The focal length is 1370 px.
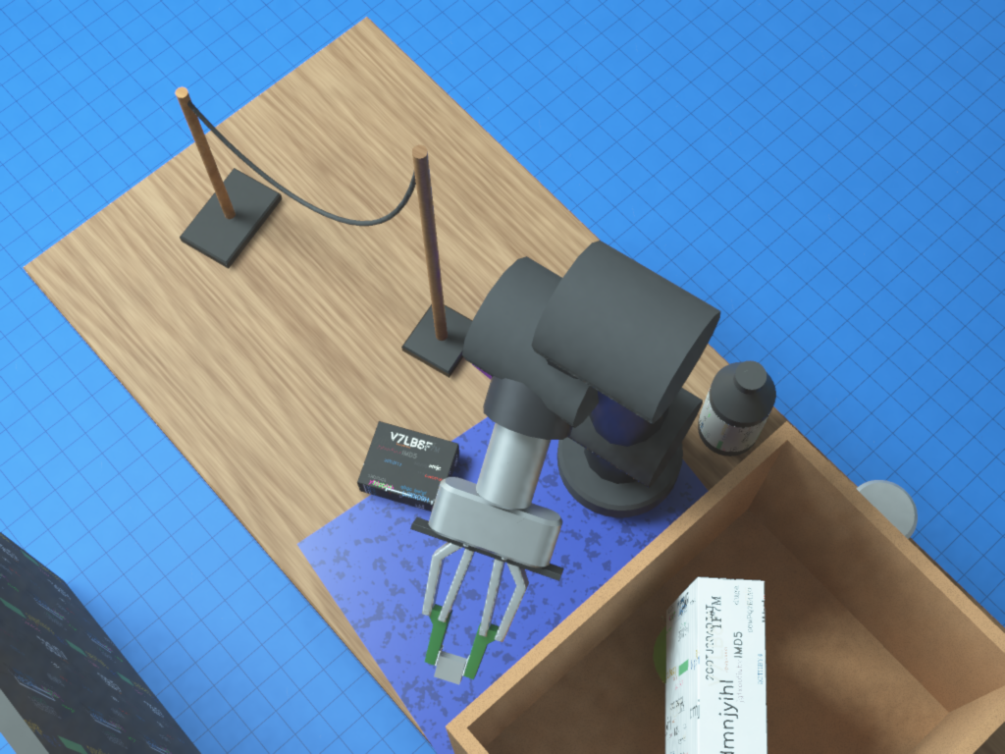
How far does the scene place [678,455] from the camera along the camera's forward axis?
1400 mm

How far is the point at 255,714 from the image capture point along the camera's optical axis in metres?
2.162

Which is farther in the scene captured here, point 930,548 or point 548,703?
point 930,548

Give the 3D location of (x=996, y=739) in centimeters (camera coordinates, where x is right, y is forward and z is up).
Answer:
(47.9, 132.8, -35.2)

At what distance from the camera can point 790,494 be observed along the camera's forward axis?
1.290 meters

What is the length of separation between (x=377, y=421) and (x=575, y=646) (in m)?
0.353

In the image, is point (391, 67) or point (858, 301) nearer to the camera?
point (391, 67)

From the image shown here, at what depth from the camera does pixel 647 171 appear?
2.522 metres

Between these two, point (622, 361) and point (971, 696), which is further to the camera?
point (971, 696)

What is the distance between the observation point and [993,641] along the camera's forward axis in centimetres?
114.3

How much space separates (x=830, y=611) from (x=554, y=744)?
1.010 ft

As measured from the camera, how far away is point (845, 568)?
51.30 inches

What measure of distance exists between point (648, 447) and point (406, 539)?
294 millimetres

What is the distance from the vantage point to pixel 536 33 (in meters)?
2.635

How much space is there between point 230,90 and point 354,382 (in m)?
1.298

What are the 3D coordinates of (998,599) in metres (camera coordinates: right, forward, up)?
(0.805, 2.223, -0.361)

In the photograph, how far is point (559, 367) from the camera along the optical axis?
1.050 m
